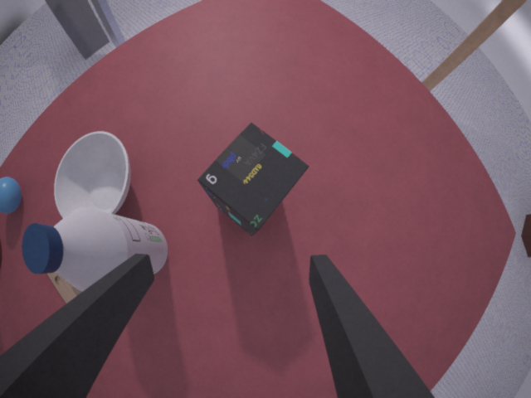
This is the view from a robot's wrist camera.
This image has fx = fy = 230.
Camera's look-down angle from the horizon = 78 deg
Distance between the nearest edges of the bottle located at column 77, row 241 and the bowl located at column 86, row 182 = 0.7 cm
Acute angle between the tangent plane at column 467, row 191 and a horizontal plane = 0 deg
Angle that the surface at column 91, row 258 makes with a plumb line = 30 deg
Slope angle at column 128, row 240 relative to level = 90 deg
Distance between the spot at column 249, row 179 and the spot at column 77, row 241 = 12.3 cm
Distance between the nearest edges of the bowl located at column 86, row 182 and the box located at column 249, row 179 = 9.7 cm
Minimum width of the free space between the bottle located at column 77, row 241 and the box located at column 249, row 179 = 7.4 cm
